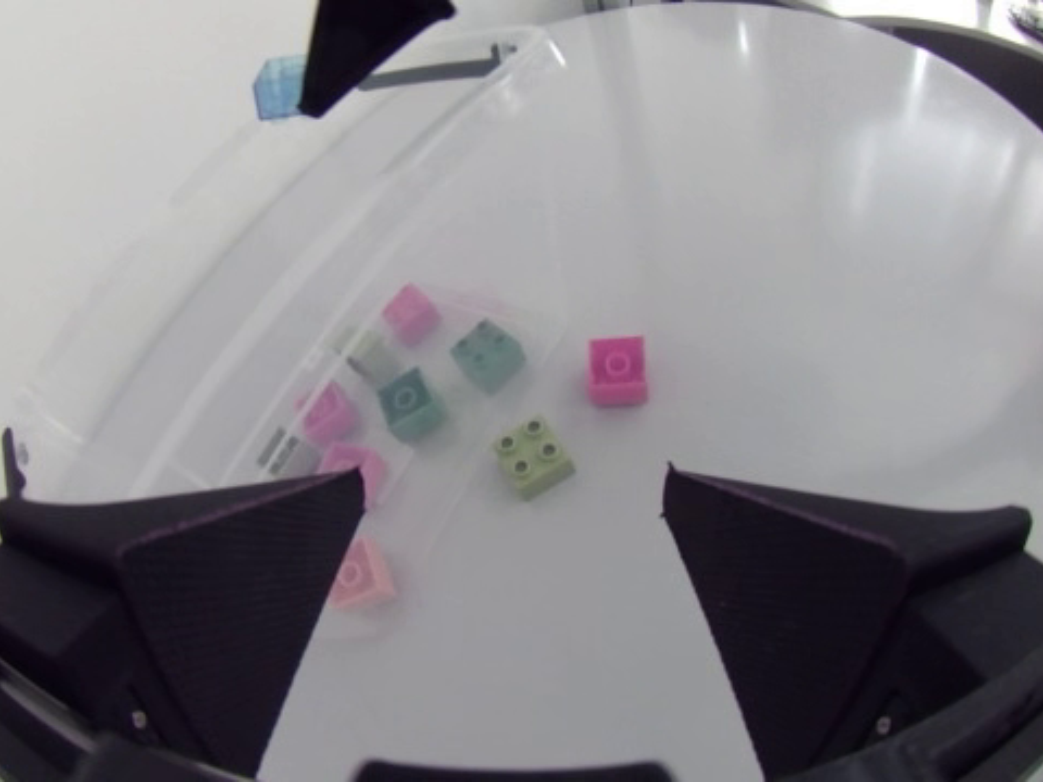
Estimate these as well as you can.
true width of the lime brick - 3.0 cm
